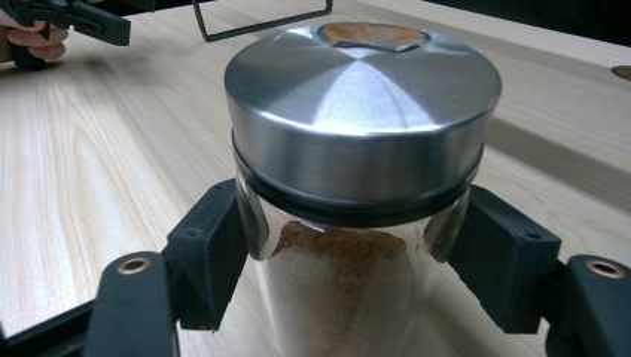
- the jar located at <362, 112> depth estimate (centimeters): 5.6
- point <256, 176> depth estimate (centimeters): 6.6
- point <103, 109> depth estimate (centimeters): 29.0
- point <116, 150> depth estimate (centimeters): 24.3
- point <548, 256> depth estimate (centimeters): 6.9
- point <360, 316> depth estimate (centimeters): 7.9
